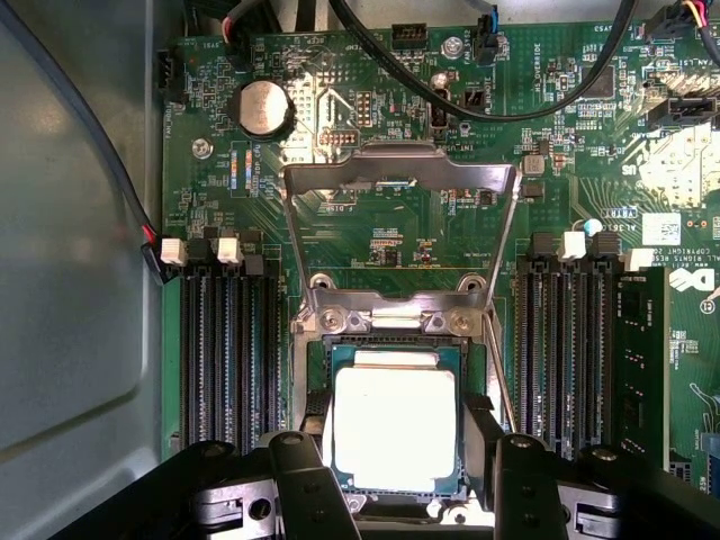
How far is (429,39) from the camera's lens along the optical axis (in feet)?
0.533

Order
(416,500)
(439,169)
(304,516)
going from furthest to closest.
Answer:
(416,500) > (439,169) > (304,516)

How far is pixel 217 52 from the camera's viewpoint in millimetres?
169

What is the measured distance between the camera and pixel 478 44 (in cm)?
15.4

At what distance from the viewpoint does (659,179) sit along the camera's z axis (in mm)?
156

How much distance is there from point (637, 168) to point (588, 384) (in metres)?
0.079

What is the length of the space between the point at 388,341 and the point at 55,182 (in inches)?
4.43

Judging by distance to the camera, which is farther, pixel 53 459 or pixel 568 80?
pixel 568 80

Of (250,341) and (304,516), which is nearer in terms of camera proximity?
(304,516)

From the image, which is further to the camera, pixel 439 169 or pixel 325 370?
pixel 325 370

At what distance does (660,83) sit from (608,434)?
0.126 meters

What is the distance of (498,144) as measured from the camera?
0.527ft

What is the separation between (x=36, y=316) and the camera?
0.114 m

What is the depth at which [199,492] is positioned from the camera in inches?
3.26

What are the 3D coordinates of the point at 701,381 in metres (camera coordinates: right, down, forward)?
(0.121, 0.038, 0.155)

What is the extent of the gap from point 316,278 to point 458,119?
78 mm

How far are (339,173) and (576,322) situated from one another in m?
0.101

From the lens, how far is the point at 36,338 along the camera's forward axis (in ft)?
0.373

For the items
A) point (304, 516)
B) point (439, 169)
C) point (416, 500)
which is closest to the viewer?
point (304, 516)

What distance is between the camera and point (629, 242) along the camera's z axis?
0.516 ft

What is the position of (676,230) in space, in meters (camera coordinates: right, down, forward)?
(0.113, -0.016, 0.156)

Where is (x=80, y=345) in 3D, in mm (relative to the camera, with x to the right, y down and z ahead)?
(-82, 21, 130)

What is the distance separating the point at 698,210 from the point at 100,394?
0.212 metres
